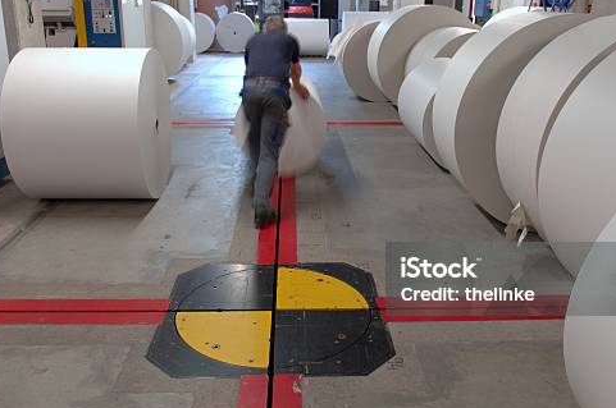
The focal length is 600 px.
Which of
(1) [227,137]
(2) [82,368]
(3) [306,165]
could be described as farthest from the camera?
(1) [227,137]

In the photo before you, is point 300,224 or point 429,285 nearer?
point 429,285

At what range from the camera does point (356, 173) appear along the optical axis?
5.51 m

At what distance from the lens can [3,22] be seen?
498 centimetres

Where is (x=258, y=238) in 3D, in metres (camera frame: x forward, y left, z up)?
(4.04, 0.34, -0.23)

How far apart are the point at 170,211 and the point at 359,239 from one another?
1.47 metres

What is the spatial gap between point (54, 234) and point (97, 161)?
592 millimetres

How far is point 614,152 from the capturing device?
2613 millimetres

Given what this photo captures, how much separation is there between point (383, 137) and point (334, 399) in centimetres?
477

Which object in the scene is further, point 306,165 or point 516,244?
point 306,165

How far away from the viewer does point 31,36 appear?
18.5 feet

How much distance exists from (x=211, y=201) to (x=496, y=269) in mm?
2243

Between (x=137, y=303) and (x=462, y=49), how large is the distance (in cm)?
297

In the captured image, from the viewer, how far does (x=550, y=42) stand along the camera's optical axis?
12.4 ft

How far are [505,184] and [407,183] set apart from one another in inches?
53.5

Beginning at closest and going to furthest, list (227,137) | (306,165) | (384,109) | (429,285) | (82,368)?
(82,368)
(429,285)
(306,165)
(227,137)
(384,109)

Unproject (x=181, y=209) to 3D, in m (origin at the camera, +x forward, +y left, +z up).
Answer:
(4.56, 0.96, -0.04)

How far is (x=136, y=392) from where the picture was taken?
2.52m

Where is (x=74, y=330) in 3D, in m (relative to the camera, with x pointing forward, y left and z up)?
(2.96, 1.14, -0.62)

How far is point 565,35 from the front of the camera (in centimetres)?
351

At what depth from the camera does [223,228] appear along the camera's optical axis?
13.8ft

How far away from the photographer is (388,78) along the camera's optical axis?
8173 millimetres

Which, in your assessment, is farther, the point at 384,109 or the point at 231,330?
the point at 384,109
